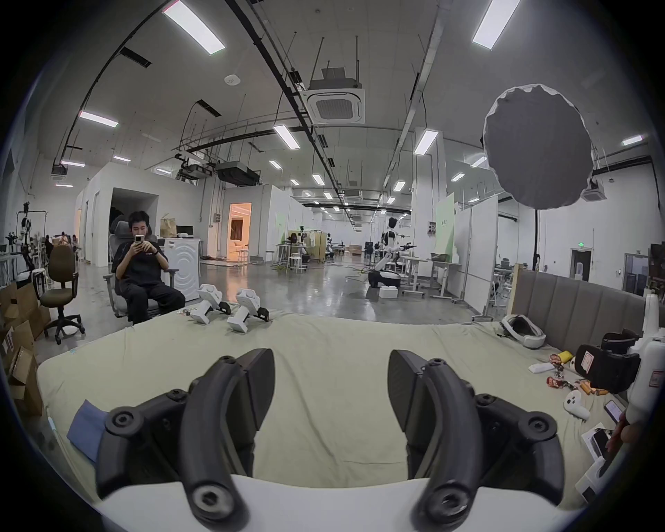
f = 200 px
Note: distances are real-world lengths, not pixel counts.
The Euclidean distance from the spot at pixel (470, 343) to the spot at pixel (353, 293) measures 2.98 m.
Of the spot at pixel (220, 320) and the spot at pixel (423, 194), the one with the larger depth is the spot at pixel (423, 194).
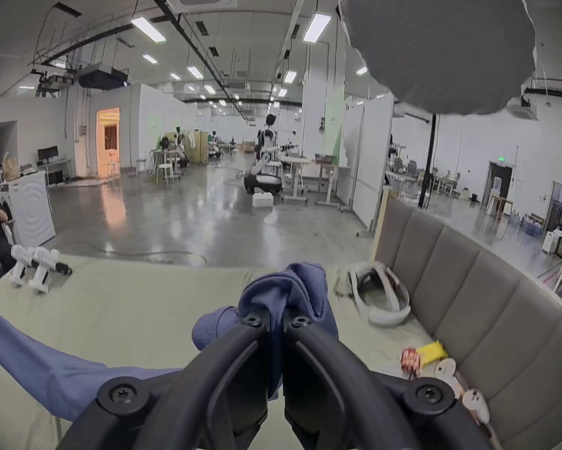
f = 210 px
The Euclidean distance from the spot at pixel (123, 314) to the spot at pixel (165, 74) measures 8.15 m.
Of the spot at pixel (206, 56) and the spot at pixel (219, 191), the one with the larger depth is the spot at pixel (206, 56).
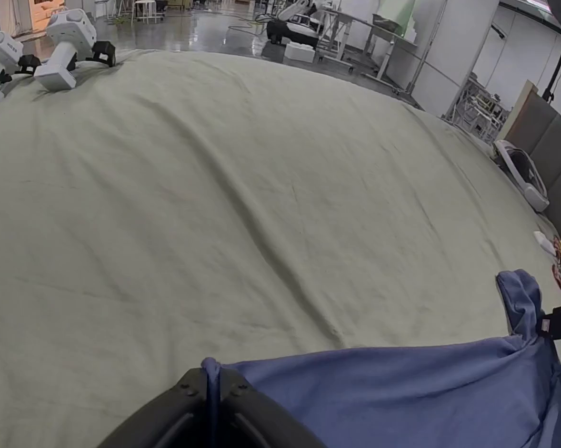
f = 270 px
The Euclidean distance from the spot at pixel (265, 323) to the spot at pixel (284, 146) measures 0.25 m.
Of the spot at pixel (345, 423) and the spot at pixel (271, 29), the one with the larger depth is the spot at pixel (271, 29).
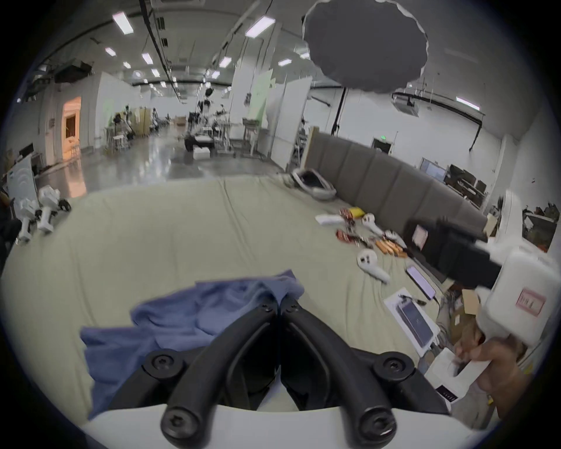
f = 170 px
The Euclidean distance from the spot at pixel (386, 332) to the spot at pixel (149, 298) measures 0.50 m.
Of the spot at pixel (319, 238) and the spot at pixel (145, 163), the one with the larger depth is the spot at pixel (145, 163).
